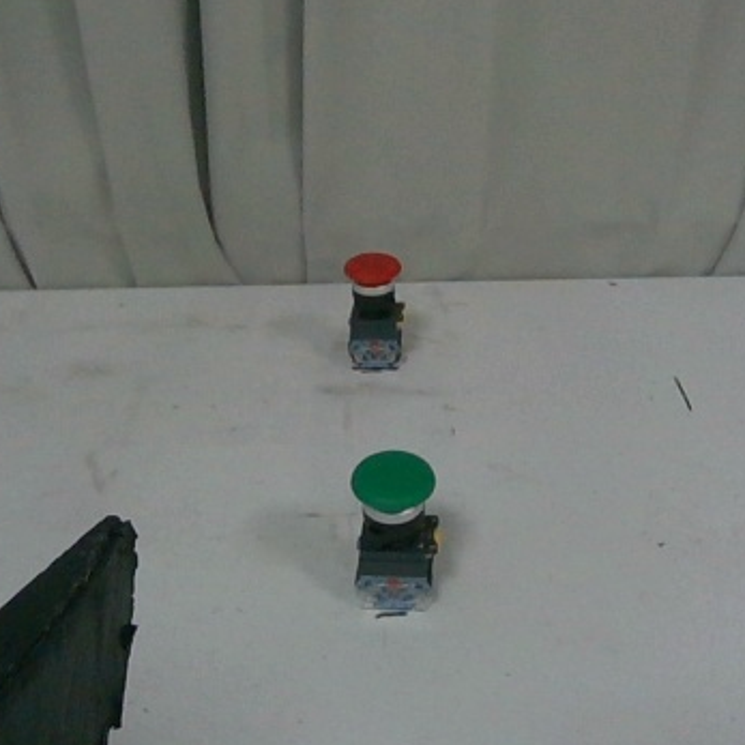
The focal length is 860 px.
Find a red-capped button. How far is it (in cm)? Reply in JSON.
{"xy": [368, 269], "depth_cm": 57.0}
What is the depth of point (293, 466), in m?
0.51
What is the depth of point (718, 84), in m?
0.60
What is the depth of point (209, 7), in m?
0.56
